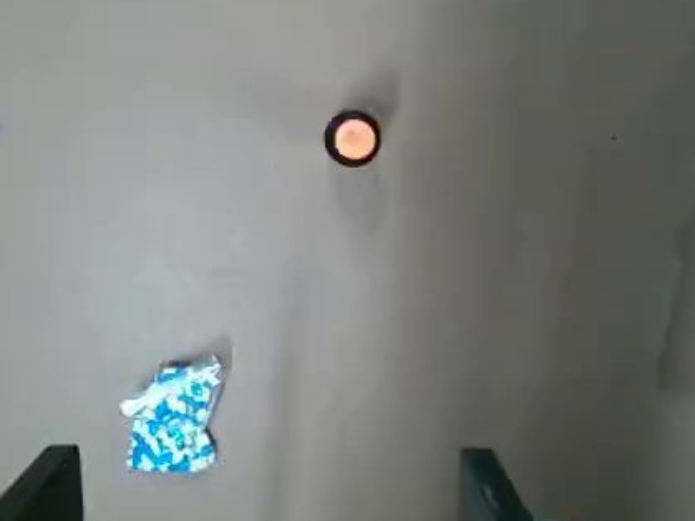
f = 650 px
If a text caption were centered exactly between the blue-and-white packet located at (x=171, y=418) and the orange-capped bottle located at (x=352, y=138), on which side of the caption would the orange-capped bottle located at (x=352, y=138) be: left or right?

Right

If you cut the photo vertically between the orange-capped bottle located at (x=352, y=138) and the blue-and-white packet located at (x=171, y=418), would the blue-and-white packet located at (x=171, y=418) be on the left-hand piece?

Yes

